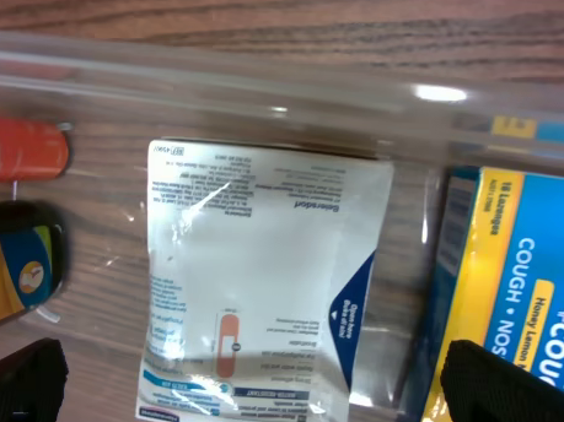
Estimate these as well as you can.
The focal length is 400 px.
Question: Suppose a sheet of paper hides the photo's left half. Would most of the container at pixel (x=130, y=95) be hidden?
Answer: yes

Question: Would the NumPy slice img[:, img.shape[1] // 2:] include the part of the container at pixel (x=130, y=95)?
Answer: no

